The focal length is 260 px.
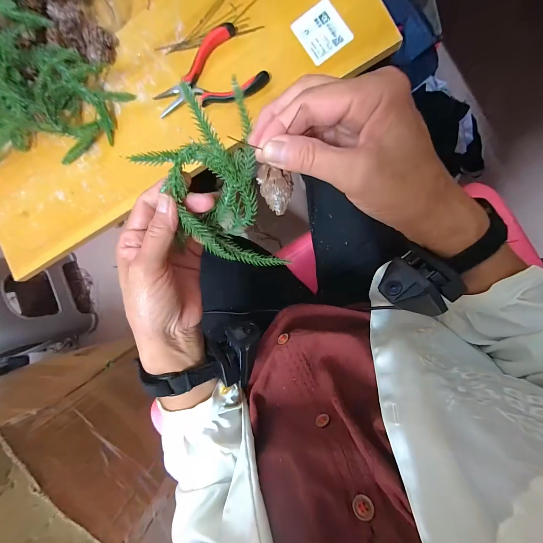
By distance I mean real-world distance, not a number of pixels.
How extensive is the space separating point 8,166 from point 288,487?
1.818ft

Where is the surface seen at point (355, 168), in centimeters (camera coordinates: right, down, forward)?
(4.5, -5.5, 14.1)

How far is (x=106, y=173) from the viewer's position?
1.197 feet

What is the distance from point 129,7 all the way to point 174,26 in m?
0.074

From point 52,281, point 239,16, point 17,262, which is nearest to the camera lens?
point 239,16

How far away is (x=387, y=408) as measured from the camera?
0.191 m

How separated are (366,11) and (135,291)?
38.0 centimetres

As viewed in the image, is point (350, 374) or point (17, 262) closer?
point (350, 374)

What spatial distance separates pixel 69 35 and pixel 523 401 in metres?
0.579

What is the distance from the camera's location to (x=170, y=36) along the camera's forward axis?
0.336m

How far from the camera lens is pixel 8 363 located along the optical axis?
3.529 ft

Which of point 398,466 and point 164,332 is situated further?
point 164,332

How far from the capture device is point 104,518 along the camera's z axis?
1.327 ft

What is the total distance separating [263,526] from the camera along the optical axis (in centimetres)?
17.0

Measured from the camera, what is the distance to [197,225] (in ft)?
0.660

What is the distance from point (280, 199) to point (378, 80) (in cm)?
8.2

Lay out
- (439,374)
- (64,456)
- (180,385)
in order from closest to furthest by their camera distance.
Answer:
1. (439,374)
2. (180,385)
3. (64,456)

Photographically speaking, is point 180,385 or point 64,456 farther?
point 64,456

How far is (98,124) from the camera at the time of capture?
35.2cm

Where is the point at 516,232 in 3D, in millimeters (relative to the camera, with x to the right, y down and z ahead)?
(259, -41, 279)

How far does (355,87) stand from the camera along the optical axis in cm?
13.9

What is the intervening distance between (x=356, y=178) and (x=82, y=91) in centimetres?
38.6

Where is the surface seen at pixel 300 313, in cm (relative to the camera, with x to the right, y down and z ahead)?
(3.4, 4.9, 31.3)
